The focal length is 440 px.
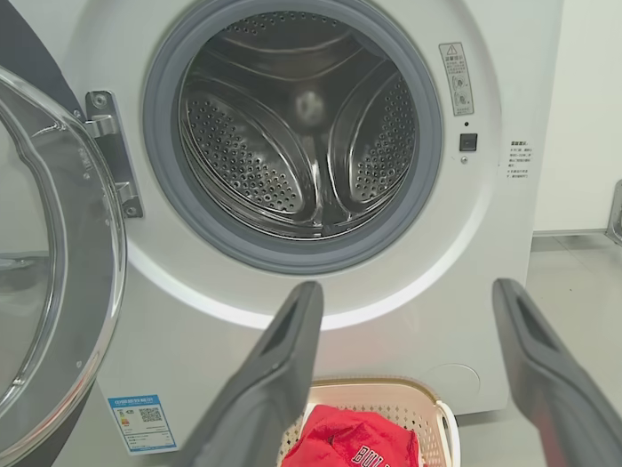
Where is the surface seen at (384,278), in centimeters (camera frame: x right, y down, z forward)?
(9.6, 6.0, 55.9)

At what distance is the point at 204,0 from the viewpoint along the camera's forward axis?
1.480 ft

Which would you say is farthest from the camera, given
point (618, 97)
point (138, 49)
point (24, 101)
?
point (618, 97)

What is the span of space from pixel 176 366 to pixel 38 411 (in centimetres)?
24.7

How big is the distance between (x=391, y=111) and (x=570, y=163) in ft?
2.898

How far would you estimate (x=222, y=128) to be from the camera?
576 mm

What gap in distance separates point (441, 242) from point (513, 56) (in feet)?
0.755

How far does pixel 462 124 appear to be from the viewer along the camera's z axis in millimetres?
483

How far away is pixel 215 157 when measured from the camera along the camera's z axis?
57.8 centimetres

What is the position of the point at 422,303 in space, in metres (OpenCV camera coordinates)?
(0.152, 0.097, 0.576)

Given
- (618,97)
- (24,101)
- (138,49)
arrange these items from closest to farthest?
(24,101) → (138,49) → (618,97)

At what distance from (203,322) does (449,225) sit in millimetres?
331

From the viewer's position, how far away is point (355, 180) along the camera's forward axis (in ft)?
1.768

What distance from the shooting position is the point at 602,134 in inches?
42.17

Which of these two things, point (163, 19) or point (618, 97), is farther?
point (618, 97)

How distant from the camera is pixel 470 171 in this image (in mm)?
498

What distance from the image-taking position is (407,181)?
20.30 inches

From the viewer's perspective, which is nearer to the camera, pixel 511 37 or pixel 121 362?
pixel 511 37

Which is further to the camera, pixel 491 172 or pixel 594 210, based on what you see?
pixel 594 210

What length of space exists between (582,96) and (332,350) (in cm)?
96.0

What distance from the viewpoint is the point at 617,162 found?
1.100 meters

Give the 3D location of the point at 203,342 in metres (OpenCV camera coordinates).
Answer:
(-0.134, 0.141, 0.588)

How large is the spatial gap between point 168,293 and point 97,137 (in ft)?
0.627
